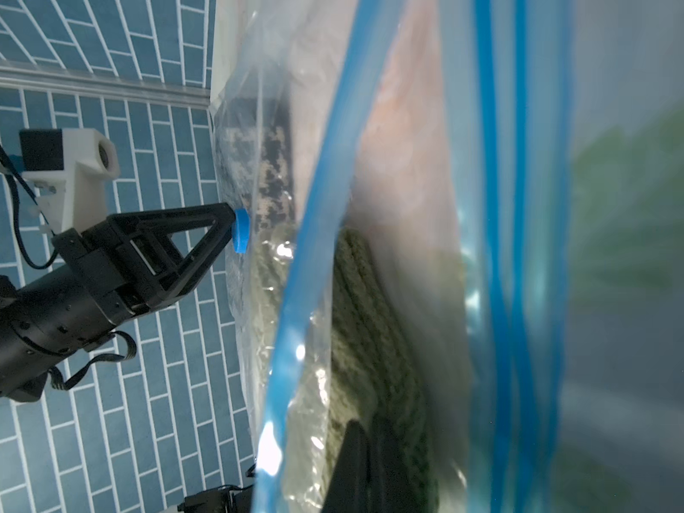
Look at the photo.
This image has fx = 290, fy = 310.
The image puts the surface at (54, 487) at a depth of 61.1 centimetres.
The straight-line distance between the surface at (54, 487) and the surface at (576, 141) is 95.4 centimetres.
The range from the camera to the surface at (167, 463) is 69.1 centimetres.
